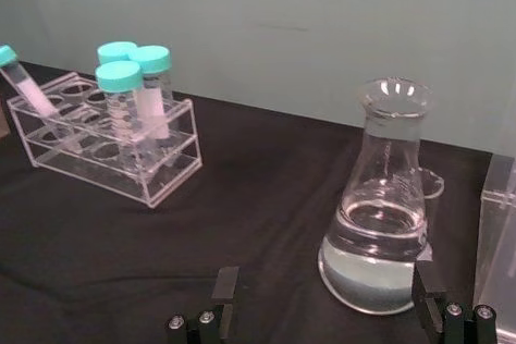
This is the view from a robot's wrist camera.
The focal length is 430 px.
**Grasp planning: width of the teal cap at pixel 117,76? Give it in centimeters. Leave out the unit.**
3.3

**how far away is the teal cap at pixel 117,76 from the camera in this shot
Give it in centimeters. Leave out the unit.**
33.5

